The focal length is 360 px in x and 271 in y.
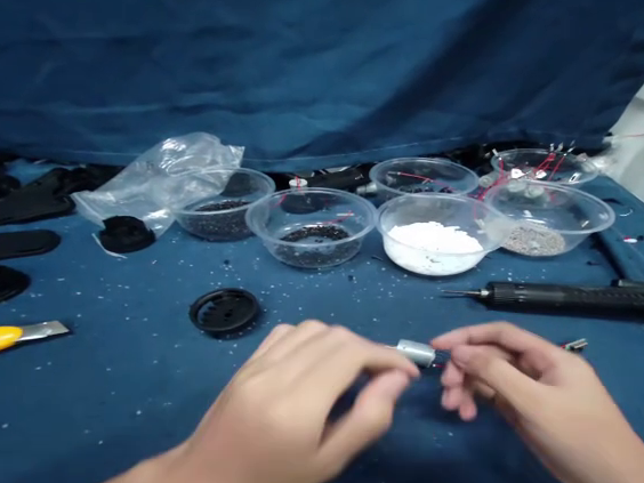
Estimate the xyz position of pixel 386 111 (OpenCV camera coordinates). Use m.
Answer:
(0.084, -0.214, 0.489)

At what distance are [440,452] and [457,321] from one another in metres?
0.151

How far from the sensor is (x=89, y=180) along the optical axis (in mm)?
542

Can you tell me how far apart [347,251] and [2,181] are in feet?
1.618

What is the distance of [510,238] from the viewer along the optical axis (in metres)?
0.432

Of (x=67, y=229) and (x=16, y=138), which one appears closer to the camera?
(x=67, y=229)

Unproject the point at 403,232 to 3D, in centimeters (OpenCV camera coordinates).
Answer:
(9.9, -1.3, 43.2)

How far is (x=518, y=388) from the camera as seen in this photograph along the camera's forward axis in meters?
0.163

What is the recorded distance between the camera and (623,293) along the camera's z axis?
1.019ft

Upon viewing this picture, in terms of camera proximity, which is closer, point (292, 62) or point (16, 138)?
point (292, 62)

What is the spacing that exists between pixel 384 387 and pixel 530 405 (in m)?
0.079

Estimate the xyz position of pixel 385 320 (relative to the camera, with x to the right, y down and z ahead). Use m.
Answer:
(0.061, 0.100, 0.329)

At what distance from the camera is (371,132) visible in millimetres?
511

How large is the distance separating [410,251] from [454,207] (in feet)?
0.411

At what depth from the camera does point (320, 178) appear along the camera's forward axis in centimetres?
54.7

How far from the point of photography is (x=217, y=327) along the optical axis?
0.315m

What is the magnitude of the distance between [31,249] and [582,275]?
63.3 cm

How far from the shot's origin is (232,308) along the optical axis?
0.333 m

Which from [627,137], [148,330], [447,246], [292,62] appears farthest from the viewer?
[627,137]

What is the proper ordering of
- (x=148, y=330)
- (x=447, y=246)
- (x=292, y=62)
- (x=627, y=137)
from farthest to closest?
(x=627, y=137), (x=292, y=62), (x=447, y=246), (x=148, y=330)

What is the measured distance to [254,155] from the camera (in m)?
0.527

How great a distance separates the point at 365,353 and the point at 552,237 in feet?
1.310
